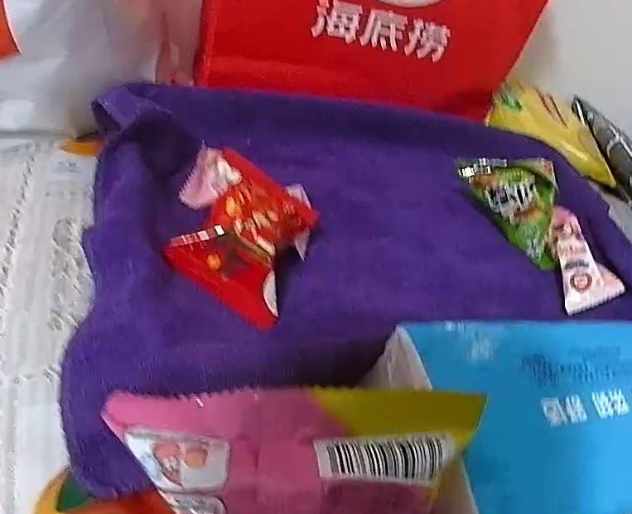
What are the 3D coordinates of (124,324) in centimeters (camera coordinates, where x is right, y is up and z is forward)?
(-6.7, -2.2, 17.0)

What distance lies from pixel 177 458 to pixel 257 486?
0.89 inches

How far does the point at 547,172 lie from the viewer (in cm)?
31.0

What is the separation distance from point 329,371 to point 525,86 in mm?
423

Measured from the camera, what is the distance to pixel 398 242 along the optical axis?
295mm

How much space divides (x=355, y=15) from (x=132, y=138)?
0.577ft

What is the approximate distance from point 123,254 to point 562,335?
0.178 m

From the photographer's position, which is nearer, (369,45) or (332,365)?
(332,365)

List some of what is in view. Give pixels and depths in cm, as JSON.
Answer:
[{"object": "blurred pink-and-yellow snack bag", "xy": [302, 510], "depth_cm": 10.8}, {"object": "purple towel", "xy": [369, 310], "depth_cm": 24.8}, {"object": "blue tissue pack", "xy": [568, 419], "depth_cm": 15.5}, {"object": "red candy packet", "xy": [240, 235], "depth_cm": 21.3}, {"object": "green packet", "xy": [514, 198], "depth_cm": 31.1}]

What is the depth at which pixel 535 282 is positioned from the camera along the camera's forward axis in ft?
1.003

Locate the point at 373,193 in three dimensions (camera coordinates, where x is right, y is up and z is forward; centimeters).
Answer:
(3.6, 4.1, 32.5)

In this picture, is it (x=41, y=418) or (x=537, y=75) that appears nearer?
(x=41, y=418)

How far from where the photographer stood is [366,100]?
14.53 inches

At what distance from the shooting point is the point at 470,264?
0.298 metres

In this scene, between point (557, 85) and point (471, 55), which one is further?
point (557, 85)

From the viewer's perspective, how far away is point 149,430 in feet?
0.408

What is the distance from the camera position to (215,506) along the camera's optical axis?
10.9 centimetres

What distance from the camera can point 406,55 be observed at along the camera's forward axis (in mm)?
348
